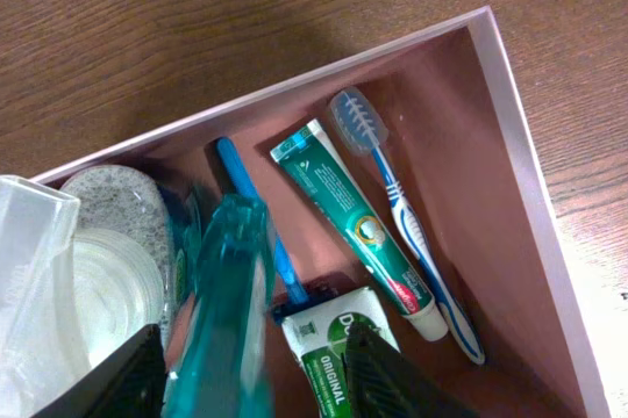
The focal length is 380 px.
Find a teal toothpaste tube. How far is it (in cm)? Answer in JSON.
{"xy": [305, 155], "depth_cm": 22.4}
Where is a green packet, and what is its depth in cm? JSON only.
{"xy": [318, 326], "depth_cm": 21.5}
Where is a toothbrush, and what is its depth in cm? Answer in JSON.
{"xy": [364, 132], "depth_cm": 21.4}
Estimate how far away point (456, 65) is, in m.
0.161
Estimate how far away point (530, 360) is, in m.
0.193
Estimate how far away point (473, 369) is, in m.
0.241
